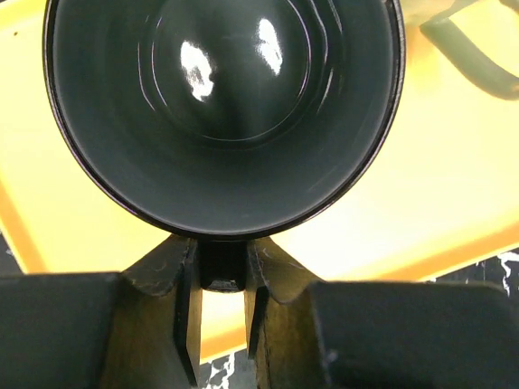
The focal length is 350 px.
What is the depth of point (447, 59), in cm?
18.9
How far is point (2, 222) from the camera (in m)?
0.191
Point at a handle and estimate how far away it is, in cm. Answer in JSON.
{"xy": [481, 71], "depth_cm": 19.1}
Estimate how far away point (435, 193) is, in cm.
20.1
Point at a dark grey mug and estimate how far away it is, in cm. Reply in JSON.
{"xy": [224, 92], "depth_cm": 11.8}
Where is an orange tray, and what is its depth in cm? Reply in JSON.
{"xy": [433, 208], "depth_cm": 20.3}
